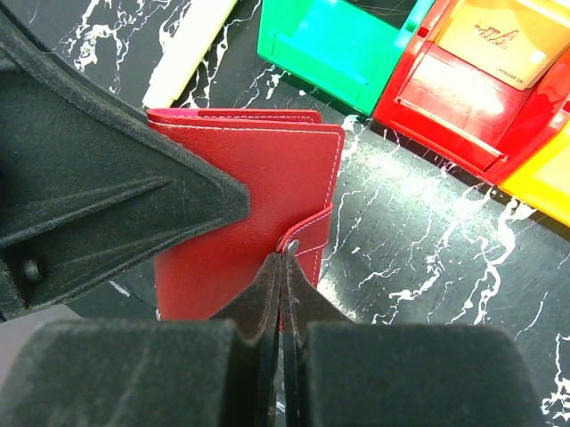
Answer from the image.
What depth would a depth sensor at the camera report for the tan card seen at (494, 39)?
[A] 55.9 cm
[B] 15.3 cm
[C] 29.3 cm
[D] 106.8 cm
[C]
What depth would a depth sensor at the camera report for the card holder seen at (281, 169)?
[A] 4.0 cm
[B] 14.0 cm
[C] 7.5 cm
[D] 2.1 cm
[B]
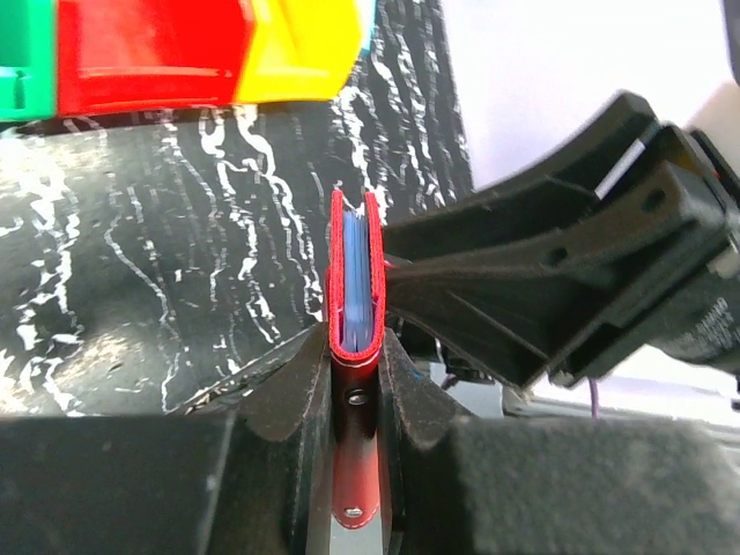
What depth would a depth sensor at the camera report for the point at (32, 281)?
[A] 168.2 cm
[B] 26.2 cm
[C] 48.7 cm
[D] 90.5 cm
[B]
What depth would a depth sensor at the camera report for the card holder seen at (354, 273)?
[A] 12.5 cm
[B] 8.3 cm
[A]
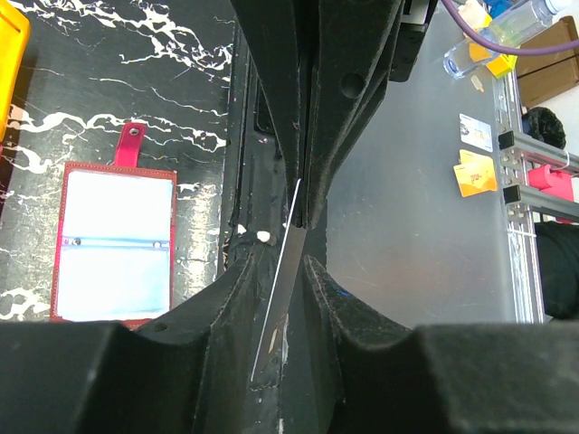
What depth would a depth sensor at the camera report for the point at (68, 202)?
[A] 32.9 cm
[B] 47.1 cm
[A]
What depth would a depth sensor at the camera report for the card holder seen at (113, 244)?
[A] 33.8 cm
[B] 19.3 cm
[A]
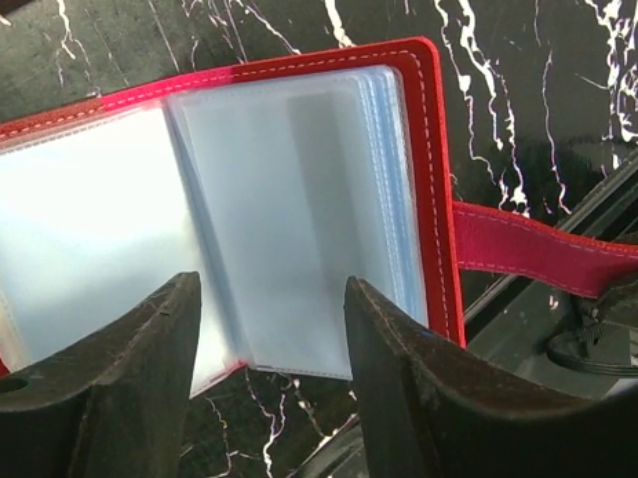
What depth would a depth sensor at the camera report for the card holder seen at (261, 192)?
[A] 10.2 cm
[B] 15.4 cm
[B]
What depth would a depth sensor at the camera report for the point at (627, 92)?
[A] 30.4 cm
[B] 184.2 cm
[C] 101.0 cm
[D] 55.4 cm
[A]
